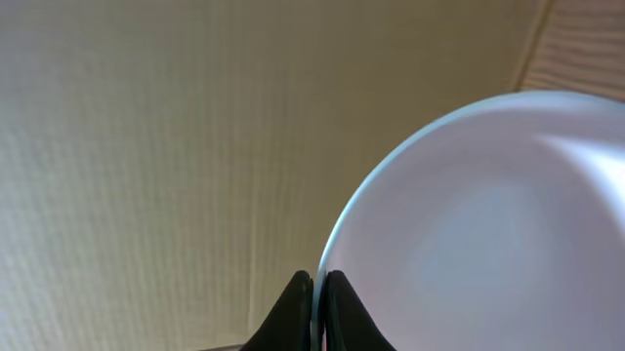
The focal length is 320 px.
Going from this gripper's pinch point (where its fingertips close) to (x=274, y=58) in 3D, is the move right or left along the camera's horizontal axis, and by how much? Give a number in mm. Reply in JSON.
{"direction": "left", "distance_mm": 26}

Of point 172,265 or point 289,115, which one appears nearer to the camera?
point 289,115

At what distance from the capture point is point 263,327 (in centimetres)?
6.2

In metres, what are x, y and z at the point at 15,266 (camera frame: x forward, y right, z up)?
(0.227, -0.216, -0.065)

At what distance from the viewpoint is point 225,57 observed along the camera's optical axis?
8.11 inches

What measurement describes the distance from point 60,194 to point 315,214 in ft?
0.617

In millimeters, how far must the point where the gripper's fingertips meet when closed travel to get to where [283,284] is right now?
227

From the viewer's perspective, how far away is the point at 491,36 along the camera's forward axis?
249mm

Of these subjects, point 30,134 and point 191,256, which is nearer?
point 30,134

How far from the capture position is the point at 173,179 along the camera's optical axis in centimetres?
23.1

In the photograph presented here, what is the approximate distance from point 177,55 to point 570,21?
0.924 ft

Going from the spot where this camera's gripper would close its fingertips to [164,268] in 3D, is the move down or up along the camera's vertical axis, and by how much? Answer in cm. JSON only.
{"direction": "down", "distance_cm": 4.3}

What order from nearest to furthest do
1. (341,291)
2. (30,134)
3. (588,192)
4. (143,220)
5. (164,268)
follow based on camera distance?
(341,291)
(588,192)
(30,134)
(143,220)
(164,268)

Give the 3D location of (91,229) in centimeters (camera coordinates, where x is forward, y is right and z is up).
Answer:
(23.0, -16.3, -3.9)

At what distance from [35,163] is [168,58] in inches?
4.34

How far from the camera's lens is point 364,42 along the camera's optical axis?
0.741 ft

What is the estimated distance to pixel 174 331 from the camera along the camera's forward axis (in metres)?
0.293

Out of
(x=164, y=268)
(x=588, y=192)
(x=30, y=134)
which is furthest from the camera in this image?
(x=164, y=268)

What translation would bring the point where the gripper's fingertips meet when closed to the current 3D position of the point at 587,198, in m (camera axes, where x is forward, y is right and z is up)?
(0.011, 0.094, 0.026)

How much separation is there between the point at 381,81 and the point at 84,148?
8.34 inches

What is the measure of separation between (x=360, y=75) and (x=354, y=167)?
0.075 m

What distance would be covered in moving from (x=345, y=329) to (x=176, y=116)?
19.4 cm

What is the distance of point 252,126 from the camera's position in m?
0.230

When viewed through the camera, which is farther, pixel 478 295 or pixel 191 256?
pixel 191 256

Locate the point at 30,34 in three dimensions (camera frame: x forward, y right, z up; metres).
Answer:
(0.175, -0.158, 0.079)

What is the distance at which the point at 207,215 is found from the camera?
25.1 cm

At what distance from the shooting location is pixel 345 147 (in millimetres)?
258
